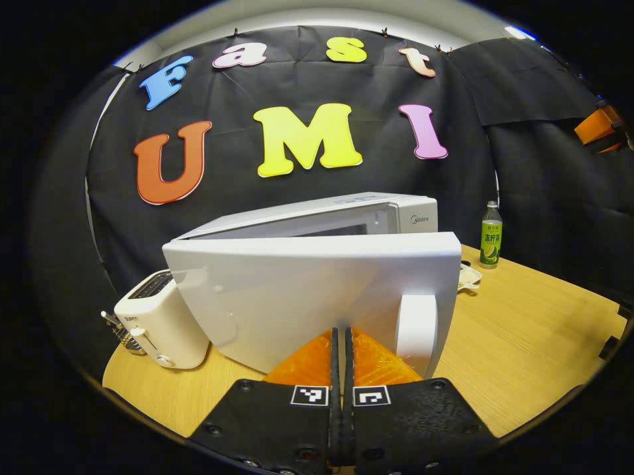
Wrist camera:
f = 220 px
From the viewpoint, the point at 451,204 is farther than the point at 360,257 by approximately 24.7 in.
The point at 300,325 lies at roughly 6.5 in from the camera.
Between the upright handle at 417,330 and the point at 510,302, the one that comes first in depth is the upright handle at 417,330.
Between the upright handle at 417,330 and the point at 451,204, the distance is 33.6 in.
